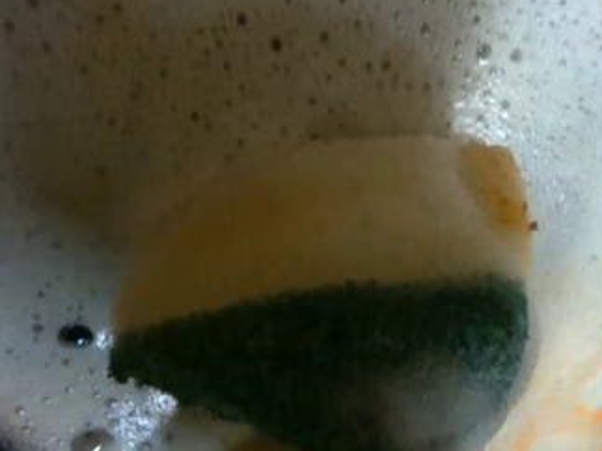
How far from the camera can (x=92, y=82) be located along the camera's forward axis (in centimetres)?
7.6

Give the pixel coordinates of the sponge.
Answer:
[332, 300]

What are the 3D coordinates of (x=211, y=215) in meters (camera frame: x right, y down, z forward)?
(-0.011, -0.001, 0.081)

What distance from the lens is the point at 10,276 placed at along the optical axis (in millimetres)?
89

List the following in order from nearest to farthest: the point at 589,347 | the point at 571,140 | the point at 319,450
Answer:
the point at 319,450
the point at 571,140
the point at 589,347

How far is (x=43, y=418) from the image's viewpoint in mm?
103

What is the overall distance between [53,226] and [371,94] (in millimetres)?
46

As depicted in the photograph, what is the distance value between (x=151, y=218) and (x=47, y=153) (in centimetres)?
1.5

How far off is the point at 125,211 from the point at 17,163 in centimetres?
1.4

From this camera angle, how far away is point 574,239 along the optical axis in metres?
0.103

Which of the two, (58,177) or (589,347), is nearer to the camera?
(58,177)

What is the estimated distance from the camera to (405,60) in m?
0.081

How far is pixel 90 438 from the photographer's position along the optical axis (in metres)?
0.108

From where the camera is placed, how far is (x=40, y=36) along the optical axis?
7.4cm

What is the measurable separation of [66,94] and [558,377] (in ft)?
0.347

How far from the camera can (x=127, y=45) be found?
7.5cm

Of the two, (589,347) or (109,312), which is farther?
(589,347)

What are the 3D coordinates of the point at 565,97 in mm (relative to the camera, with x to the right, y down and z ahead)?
(40, -19, 88)
